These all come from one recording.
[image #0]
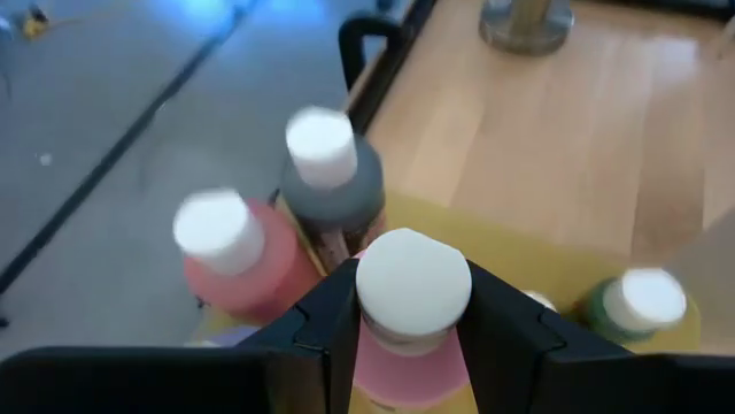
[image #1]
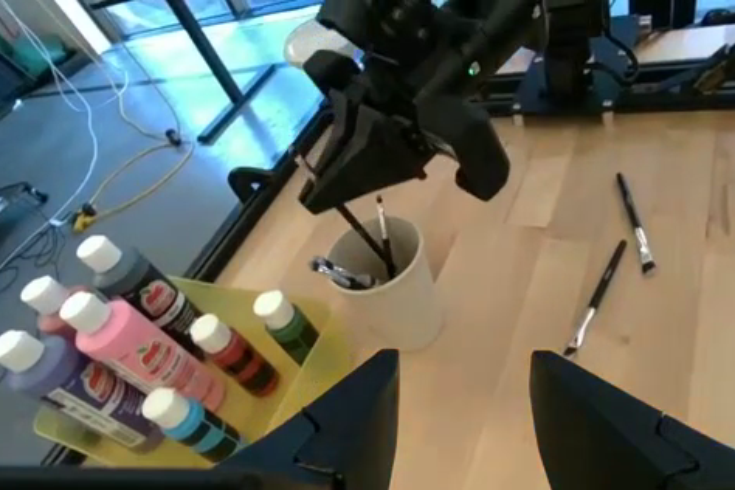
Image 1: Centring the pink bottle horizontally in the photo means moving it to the right.
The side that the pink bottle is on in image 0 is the left.
